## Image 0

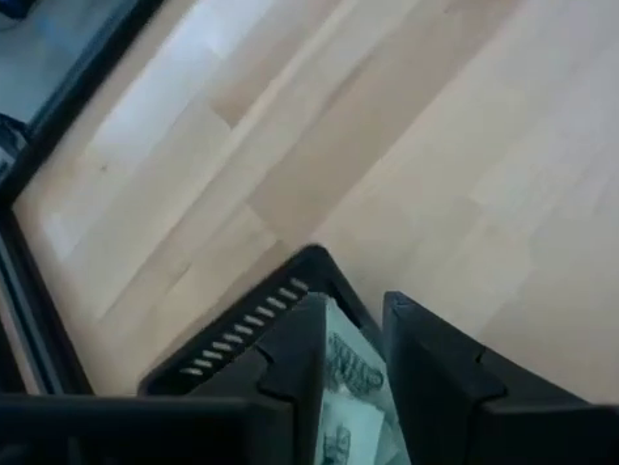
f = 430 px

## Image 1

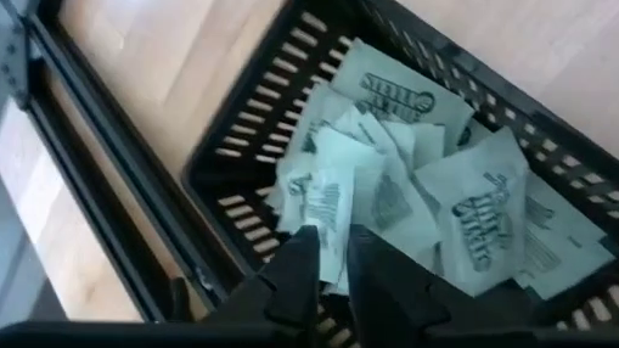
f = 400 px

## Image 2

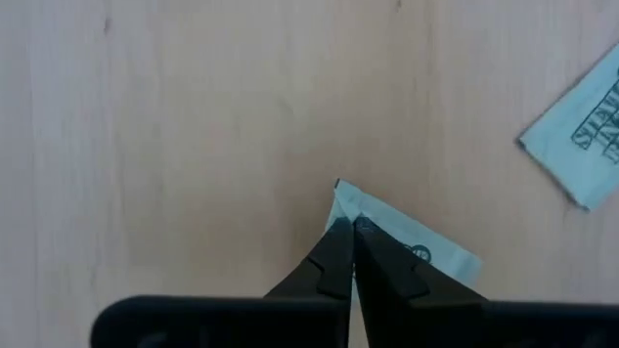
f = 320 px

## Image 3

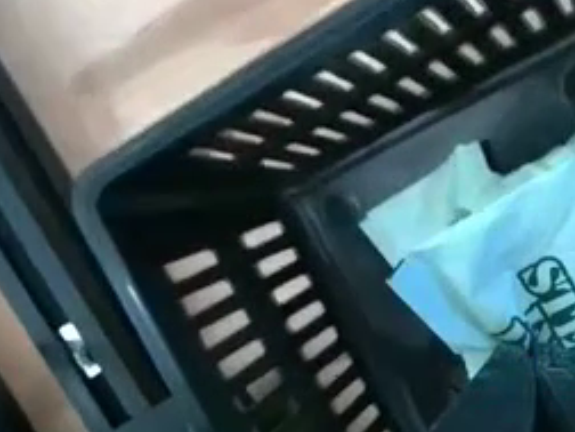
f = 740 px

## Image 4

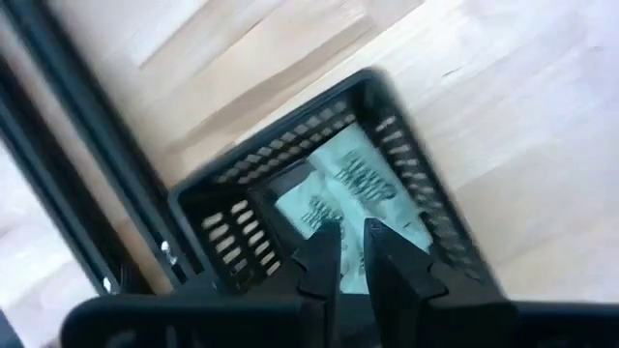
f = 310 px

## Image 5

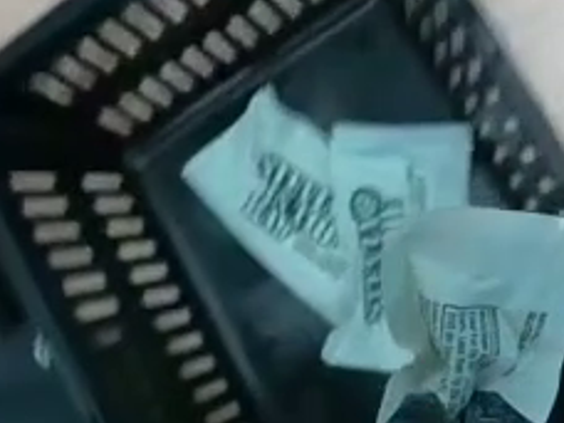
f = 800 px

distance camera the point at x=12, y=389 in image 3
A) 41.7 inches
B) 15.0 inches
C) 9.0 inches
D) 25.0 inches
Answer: C
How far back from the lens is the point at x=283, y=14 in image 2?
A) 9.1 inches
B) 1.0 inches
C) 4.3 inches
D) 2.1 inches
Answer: C
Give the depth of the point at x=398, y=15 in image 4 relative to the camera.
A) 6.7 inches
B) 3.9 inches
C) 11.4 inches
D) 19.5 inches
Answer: A
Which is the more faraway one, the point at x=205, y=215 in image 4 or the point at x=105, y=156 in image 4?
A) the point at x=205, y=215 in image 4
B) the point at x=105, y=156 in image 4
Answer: B
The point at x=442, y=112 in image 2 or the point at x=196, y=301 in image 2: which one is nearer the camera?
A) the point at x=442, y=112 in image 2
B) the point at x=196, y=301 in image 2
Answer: B
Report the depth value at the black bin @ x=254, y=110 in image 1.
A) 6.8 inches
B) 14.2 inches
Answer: A
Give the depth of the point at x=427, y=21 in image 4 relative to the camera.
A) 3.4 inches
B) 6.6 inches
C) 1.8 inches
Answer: B
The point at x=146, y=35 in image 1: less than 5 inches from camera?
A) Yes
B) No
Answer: B
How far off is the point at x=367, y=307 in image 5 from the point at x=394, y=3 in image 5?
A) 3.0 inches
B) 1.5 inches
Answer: A
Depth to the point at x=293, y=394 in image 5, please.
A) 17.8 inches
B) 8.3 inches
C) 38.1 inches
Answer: B
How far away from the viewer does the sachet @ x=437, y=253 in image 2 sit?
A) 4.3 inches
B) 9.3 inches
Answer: A
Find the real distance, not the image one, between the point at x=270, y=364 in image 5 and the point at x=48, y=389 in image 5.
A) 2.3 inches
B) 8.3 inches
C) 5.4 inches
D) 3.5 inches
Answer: A
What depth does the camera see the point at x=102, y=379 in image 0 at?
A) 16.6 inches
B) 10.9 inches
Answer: B
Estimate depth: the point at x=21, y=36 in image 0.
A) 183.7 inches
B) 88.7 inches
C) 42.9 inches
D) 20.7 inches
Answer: B
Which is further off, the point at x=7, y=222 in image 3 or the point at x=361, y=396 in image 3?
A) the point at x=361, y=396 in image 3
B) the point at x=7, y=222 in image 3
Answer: B
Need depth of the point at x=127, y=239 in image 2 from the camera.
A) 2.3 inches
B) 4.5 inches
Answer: B
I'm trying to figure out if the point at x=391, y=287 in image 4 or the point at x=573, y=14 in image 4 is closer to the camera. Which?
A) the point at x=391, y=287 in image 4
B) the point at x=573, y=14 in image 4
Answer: A
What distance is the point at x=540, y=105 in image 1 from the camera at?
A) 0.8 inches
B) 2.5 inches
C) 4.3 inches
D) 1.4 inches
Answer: C
